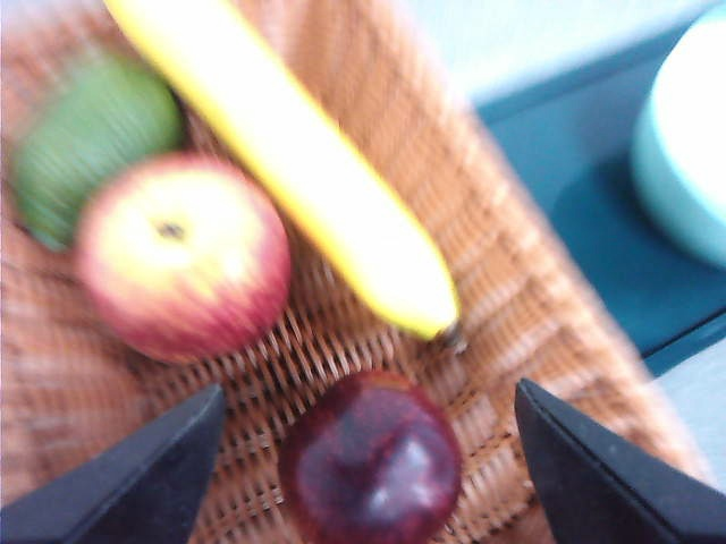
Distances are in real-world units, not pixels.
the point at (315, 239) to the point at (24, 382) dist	11 centimetres.
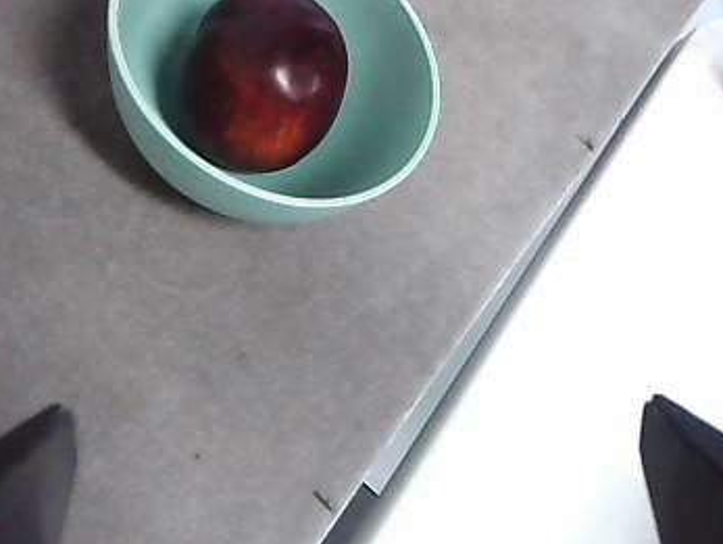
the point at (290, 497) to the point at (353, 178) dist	11 centimetres.
